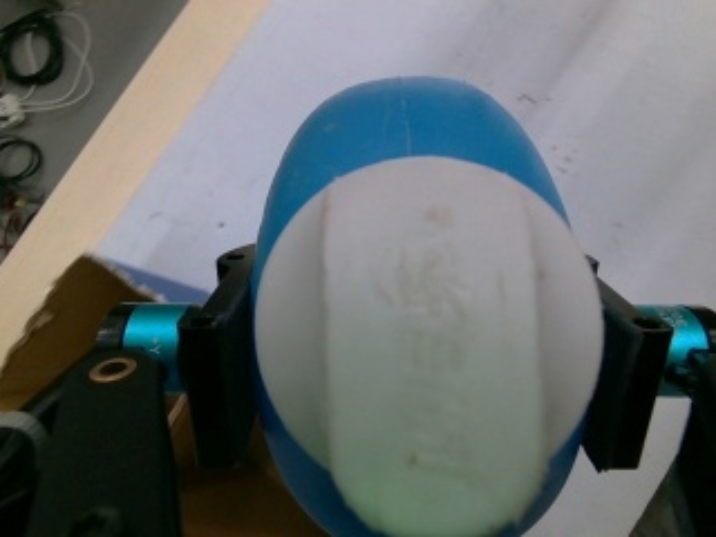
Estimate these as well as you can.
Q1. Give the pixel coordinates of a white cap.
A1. <428, 345>

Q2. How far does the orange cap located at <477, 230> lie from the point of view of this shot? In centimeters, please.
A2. Not found.

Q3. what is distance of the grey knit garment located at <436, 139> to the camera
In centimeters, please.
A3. Not visible.

